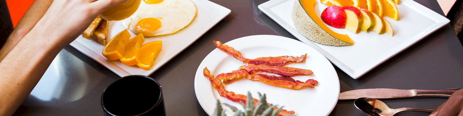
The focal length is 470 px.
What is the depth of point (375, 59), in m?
0.813
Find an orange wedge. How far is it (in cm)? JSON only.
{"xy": [132, 50], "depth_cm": 80.6}
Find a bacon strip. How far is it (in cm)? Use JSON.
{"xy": [268, 79], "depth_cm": 76.3}
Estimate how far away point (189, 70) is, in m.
0.804
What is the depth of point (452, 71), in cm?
79.8
